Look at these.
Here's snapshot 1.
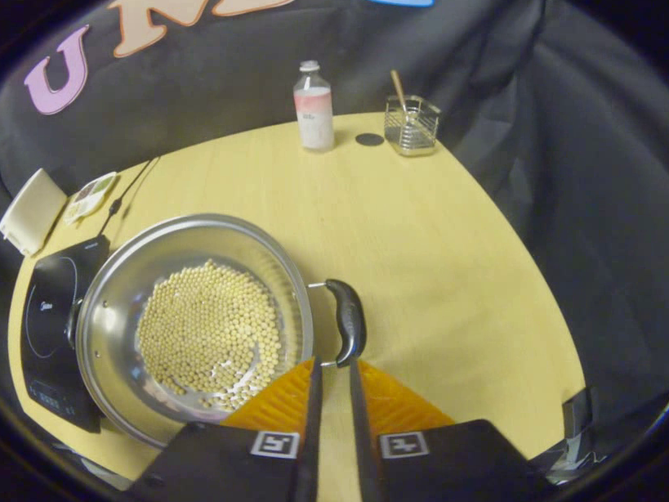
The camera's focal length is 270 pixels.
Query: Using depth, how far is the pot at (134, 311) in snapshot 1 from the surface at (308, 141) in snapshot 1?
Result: Around 0.403 meters.
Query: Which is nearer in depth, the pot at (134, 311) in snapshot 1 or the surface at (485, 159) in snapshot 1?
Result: The pot at (134, 311) in snapshot 1, it seems.
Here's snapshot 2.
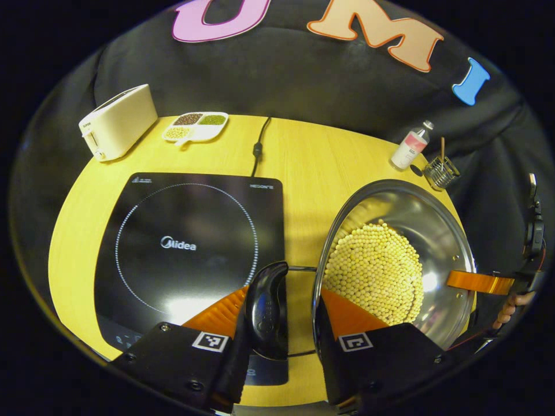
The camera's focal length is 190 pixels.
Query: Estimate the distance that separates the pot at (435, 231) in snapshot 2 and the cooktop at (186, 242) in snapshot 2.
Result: They're about 0.327 meters apart.
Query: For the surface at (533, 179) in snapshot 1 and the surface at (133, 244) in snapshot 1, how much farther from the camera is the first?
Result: Roughly 0.342 meters farther from the camera.
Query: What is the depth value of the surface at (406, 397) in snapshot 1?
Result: Its depth is about 0.092 meters.
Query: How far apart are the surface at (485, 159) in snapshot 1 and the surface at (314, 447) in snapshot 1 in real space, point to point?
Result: I get 0.828 meters.
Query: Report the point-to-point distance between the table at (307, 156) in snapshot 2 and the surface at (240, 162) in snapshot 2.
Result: About 0.148 meters, straight-line.
